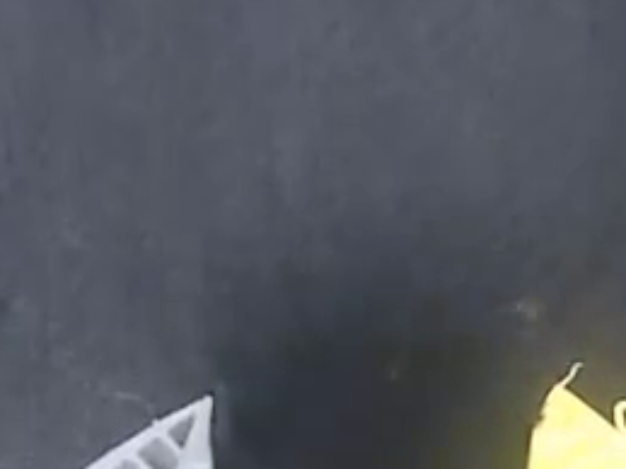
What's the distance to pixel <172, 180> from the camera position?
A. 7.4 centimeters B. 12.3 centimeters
B
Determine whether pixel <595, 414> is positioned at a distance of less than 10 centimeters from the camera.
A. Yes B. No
B
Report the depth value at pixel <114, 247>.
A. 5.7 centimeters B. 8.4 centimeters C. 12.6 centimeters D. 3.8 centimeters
C
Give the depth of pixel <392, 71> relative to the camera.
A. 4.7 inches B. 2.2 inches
A
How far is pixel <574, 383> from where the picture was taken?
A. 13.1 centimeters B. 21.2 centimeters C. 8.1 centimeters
A
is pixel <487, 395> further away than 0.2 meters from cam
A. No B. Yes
A
